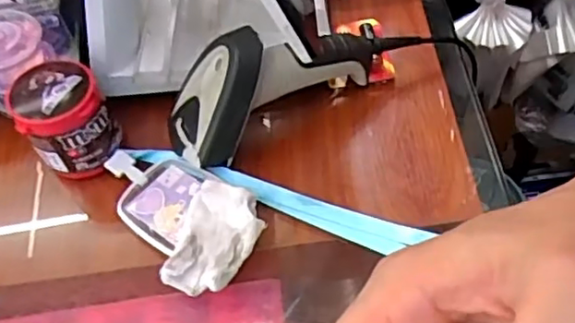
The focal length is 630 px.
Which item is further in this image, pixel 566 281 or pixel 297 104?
pixel 297 104

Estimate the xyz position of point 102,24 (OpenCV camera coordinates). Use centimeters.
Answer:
(-14.1, -10.7, 52.6)

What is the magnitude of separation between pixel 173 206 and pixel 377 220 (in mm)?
163

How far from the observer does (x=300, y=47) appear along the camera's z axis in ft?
1.356

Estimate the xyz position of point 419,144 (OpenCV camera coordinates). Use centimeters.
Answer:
(11.7, -1.5, 54.8)

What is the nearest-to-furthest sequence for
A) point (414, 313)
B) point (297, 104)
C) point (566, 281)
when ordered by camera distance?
point (566, 281)
point (414, 313)
point (297, 104)

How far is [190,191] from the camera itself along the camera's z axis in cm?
53.2

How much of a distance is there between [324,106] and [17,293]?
296 millimetres

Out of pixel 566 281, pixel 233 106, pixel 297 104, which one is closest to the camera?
pixel 566 281

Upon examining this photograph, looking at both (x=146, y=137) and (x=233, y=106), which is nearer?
(x=233, y=106)

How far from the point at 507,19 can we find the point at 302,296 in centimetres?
68.4

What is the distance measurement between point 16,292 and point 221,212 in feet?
0.578

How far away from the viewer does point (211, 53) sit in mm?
506

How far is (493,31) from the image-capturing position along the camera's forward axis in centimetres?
100.0

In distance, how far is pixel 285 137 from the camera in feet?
1.946

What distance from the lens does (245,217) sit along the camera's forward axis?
487mm

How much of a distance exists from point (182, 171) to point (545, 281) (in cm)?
41.4

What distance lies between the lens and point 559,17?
104.0 cm

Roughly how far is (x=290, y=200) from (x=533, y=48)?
30.78 inches

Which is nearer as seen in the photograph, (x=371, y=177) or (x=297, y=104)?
(x=371, y=177)

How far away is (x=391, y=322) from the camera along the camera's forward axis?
0.195 m

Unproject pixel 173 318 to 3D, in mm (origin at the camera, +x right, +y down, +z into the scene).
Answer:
(-90, 127, 529)

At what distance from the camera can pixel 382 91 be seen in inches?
23.09
